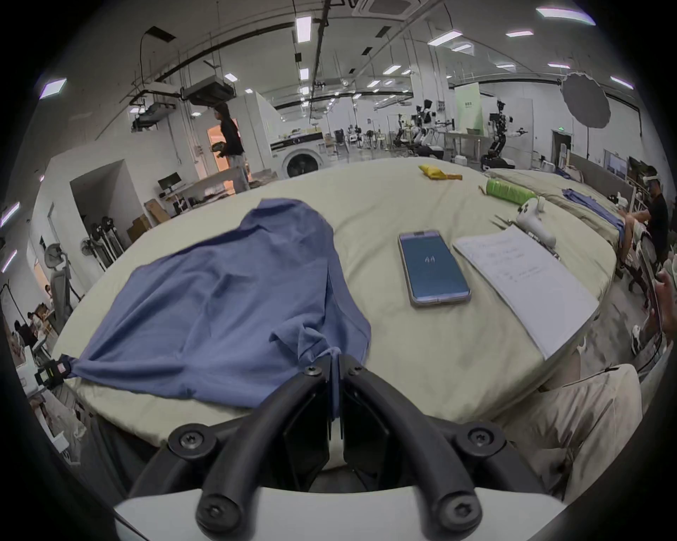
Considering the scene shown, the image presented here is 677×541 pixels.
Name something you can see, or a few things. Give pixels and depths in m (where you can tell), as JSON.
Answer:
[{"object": "phone", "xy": [431, 266], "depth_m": 0.246}, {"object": "white controller", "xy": [537, 219]}, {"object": "green roll", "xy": [508, 190]}]

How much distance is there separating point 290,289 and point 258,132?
287.09 inches

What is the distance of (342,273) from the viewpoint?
26.4cm

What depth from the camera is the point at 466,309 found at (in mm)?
190

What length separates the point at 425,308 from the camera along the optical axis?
206 millimetres

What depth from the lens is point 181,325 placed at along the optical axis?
22.9cm

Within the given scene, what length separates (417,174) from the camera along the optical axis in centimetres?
64.7

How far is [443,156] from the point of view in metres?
4.092

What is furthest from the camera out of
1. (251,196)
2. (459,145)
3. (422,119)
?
(459,145)

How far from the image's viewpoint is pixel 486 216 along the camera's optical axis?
33.7 centimetres

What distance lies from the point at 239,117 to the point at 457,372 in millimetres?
7746

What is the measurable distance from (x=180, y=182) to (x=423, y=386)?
7.156 meters

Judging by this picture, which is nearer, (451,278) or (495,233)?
(451,278)

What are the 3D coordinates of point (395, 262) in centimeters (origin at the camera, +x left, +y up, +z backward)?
(-8.1, 1.2, -27.8)

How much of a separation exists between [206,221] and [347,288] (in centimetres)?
72.2

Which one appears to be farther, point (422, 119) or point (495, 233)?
point (422, 119)

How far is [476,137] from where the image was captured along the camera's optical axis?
335.5 centimetres

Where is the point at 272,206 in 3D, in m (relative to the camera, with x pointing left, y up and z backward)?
(0.158, 0.152, -0.444)
